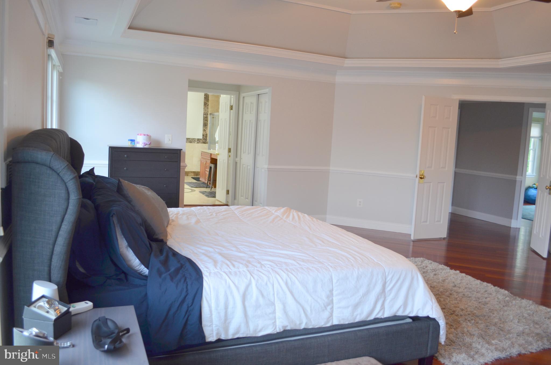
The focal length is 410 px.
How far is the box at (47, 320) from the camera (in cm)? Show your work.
Edge pixels: (22, 317), (71, 317)
True size ~ 18.0 cm
Size in pixels = 71 - 22 = 49 px
Distance = focal length * true size / size in pixels = 410 * 18.0 / 49 = 150.6 cm
